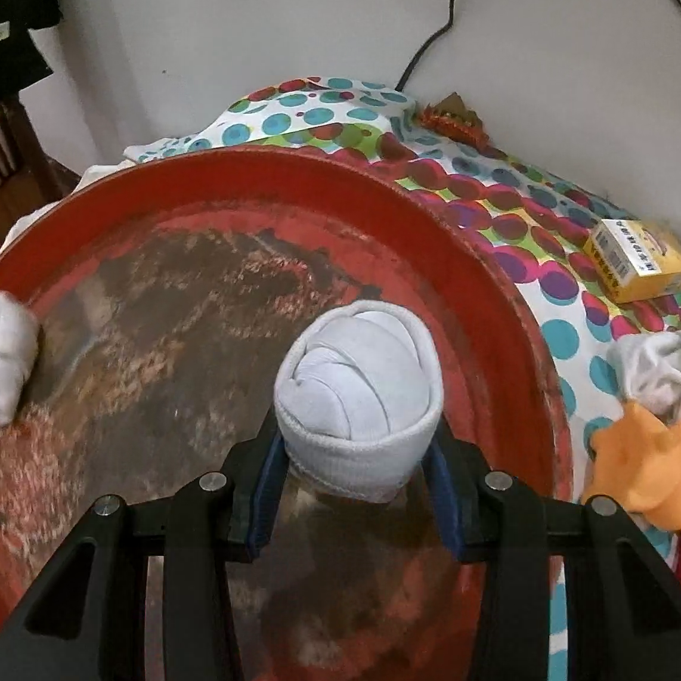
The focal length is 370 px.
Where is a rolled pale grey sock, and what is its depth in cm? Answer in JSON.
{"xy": [359, 390], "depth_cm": 8.5}
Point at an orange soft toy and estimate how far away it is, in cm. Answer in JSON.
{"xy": [655, 465], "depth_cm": 9.6}
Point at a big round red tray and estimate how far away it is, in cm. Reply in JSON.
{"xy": [511, 295], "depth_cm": 14.5}
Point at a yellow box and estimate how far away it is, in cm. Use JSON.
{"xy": [640, 259], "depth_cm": 17.9}
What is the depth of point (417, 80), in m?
0.294
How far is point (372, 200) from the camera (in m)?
0.194
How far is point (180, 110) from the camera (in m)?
0.513
